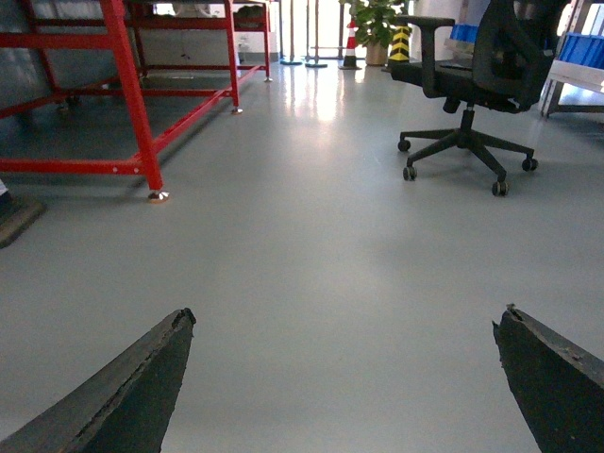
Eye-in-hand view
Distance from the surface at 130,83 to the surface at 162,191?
The surface at 162,191 and the surface at 130,83 sit about 1.3 feet from each other.

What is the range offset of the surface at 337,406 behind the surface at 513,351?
Along the viewing axis, the surface at 337,406 lies beyond the surface at 513,351 by 2.1 feet.

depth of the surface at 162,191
The camera is separated from the surface at 162,191 by 4.8 feet.

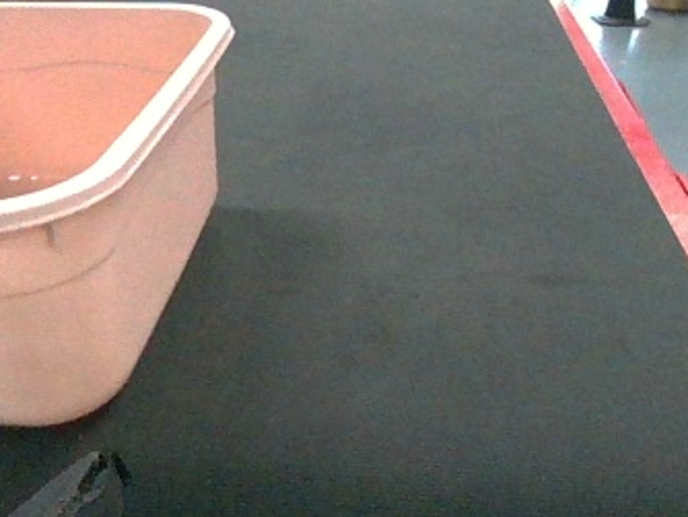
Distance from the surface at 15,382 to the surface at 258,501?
The surface at 258,501 and the surface at 15,382 sit about 0.4 feet from each other.

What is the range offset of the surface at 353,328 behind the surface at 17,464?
Along the viewing axis, the surface at 353,328 lies beyond the surface at 17,464 by 0.3 feet.

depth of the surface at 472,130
The camera is separated from the surface at 472,130 by 2.7 feet.

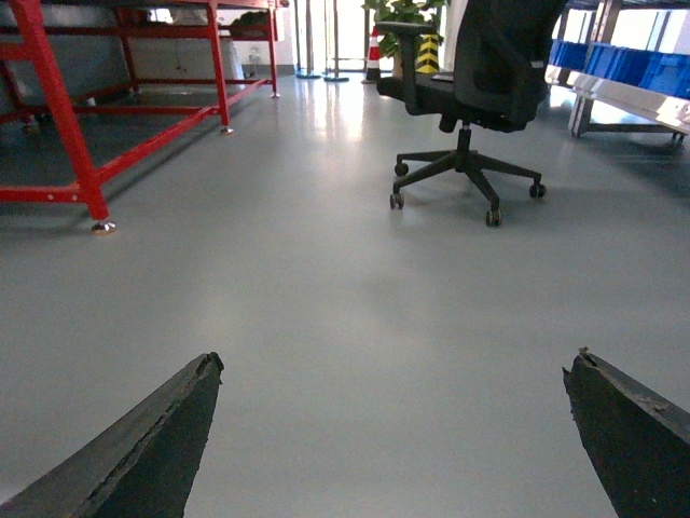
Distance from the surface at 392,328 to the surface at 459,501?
The surface at 459,501 and the surface at 392,328 sit about 1.4 feet from each other.

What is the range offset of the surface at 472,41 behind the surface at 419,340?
Along the viewing axis, the surface at 472,41 lies beyond the surface at 419,340 by 1.1 feet.

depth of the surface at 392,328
The camera is separated from the surface at 392,328 by 3.4 feet.

